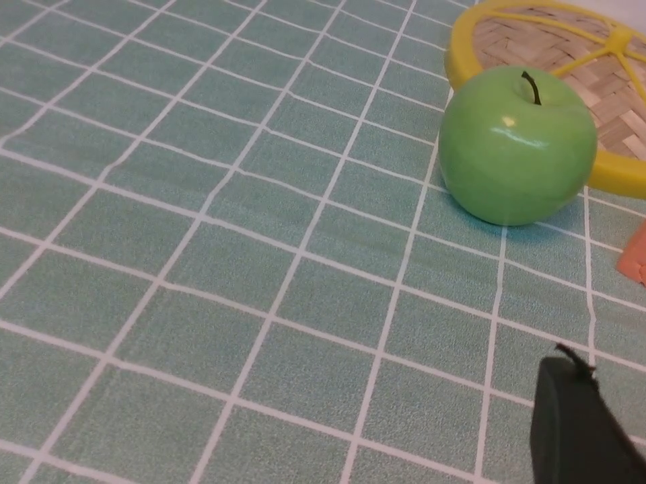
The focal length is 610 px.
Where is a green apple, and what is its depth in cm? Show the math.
Pixel: (519, 135)
Edge pixels: (439, 145), (597, 145)
Size in pixels = 597 − 439 = 158 px
Actual size ≈ 7.7 cm
Depth = focal length × actual size ÷ size in pixels = 610 × 7.7 ÷ 158 = 29.7 cm
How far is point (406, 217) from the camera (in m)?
0.32
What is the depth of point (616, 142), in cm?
37.9
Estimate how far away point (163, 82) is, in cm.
34.0
